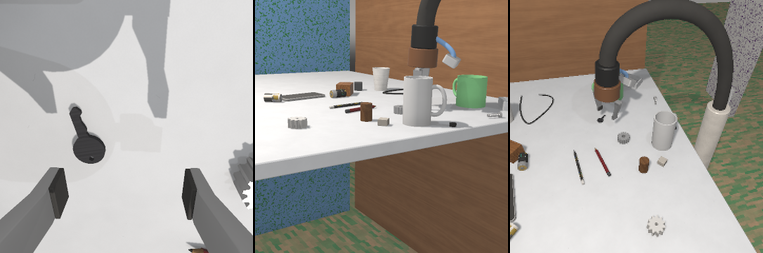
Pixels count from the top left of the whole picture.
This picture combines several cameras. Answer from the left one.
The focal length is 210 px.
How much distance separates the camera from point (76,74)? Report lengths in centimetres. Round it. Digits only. 13
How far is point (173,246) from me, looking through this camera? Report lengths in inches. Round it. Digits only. 8
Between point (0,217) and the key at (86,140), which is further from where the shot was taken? point (0,217)
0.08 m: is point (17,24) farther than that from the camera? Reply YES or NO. YES
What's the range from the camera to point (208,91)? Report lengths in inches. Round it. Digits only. 5
